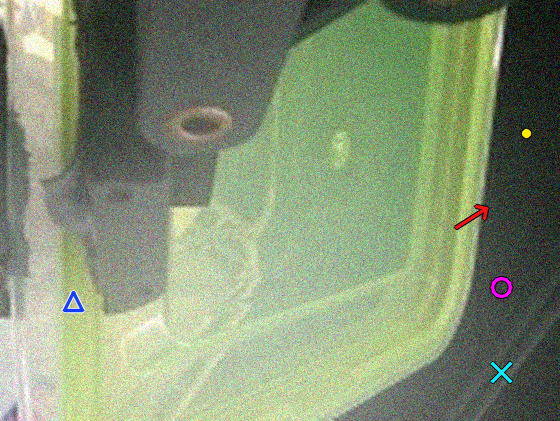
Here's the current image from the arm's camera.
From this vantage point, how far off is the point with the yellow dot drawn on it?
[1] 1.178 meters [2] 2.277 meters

[1]

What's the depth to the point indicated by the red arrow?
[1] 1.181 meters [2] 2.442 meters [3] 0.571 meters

[1]

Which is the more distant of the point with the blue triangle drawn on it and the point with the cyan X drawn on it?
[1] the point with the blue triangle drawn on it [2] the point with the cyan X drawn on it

[2]

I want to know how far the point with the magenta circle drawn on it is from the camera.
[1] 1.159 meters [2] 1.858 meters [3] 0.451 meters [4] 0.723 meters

[1]

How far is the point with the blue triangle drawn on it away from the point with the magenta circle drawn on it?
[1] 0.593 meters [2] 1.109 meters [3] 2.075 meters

[2]

